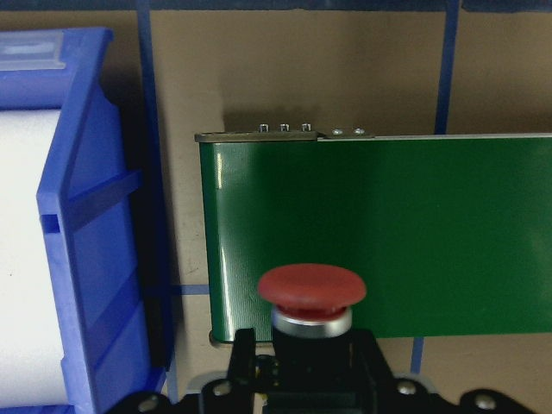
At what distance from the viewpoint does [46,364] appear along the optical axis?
34.7 centimetres

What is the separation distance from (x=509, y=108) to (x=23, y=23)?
0.392 meters

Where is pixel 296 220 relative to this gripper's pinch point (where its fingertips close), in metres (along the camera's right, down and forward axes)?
(0.000, -0.049, 0.119)

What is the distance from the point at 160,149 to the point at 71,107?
106mm

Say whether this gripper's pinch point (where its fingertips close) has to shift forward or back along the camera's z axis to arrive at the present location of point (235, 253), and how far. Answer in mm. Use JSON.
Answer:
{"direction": "forward", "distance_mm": 125}

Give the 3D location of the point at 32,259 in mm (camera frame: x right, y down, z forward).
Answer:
(-196, 40, 319)

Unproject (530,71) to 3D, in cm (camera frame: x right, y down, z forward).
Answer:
(20.6, -11.2, 32.4)

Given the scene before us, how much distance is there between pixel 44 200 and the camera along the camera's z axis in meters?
0.200

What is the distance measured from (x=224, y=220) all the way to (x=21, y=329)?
210 mm

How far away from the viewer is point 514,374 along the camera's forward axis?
400 mm

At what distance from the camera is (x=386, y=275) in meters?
0.291

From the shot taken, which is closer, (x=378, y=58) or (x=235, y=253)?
(x=235, y=253)

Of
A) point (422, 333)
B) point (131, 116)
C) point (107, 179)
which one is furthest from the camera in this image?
point (131, 116)

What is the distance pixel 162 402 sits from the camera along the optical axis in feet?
0.345

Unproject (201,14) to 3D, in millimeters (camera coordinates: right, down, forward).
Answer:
(-59, -149, 307)

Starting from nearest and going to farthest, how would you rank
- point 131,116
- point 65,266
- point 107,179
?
point 65,266
point 107,179
point 131,116

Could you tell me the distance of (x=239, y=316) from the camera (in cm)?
29.7

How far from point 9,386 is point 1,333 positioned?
2.12 inches

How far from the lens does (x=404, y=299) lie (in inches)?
11.67

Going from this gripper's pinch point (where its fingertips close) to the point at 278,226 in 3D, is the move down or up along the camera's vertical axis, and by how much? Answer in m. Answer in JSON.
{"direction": "up", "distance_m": 0.045}

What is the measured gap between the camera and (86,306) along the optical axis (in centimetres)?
24.6

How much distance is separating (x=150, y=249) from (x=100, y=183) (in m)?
0.103

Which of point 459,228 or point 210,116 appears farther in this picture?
point 210,116

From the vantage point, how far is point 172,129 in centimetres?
32.9

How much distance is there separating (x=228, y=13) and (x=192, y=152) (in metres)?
0.112

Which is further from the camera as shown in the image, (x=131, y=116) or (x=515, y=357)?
(x=515, y=357)

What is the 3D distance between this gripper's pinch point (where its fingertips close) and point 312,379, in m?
0.022
